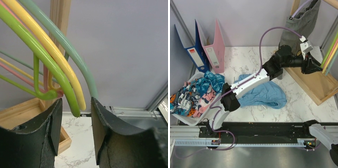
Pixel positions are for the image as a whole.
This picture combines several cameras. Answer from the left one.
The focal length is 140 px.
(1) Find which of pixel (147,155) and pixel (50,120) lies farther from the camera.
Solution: pixel (50,120)
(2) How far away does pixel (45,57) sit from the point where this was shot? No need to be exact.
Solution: 5in
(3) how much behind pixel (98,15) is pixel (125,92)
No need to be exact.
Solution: 10in
